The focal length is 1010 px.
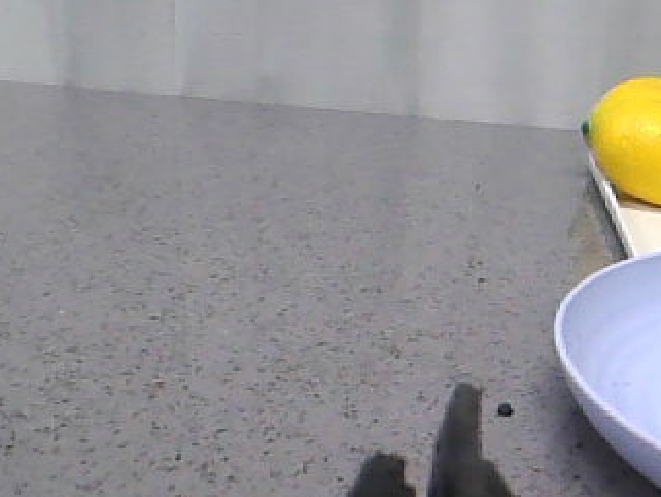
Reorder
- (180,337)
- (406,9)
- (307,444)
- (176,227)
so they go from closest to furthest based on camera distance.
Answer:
(307,444) < (180,337) < (176,227) < (406,9)

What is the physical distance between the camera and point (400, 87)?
2.524ft

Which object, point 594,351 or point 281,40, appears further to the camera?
point 281,40

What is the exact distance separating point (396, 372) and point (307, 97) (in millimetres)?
449

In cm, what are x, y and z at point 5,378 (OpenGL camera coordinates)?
(-10.8, -4.4, -35.1)

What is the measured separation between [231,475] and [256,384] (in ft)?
0.19

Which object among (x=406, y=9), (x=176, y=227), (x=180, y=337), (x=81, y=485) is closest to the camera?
(x=81, y=485)

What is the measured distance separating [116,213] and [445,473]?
42.5 centimetres

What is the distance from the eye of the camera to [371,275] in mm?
451

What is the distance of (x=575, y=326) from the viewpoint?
1.126ft

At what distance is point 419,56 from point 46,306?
1.397 ft

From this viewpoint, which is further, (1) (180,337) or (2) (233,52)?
(2) (233,52)

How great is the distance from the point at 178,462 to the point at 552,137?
49.8cm

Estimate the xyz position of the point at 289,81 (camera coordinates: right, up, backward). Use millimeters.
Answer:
(-30, 125, -776)

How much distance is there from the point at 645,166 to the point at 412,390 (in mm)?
261

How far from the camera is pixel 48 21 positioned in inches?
30.77

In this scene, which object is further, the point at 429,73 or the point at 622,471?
the point at 429,73

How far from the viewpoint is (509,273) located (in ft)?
1.51

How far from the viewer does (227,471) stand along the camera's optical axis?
297mm

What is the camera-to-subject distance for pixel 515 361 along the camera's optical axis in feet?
1.22

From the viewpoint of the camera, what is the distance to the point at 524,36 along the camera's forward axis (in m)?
0.75

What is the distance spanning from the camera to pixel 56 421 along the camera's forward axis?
0.32m

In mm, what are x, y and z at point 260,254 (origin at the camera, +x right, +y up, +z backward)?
(-32, -3, -472)
